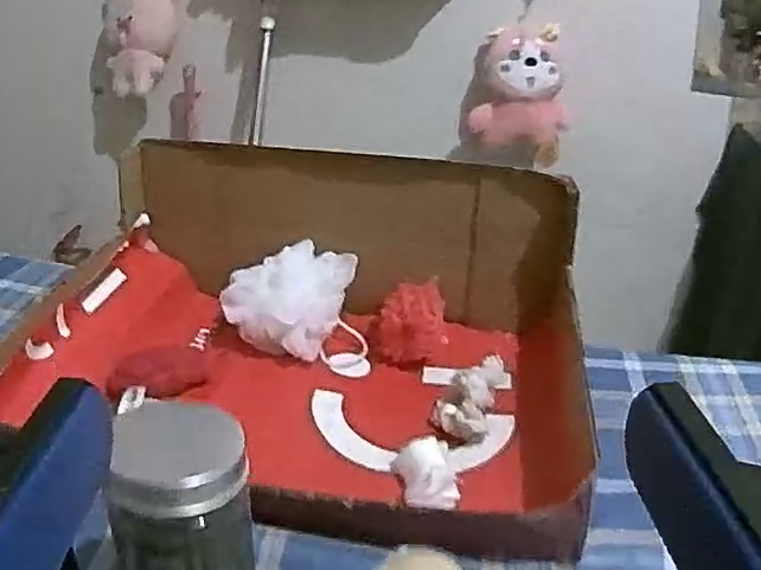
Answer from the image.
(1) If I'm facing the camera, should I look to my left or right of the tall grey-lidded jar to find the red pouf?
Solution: Left
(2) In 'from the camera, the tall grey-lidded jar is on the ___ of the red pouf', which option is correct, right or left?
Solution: Left
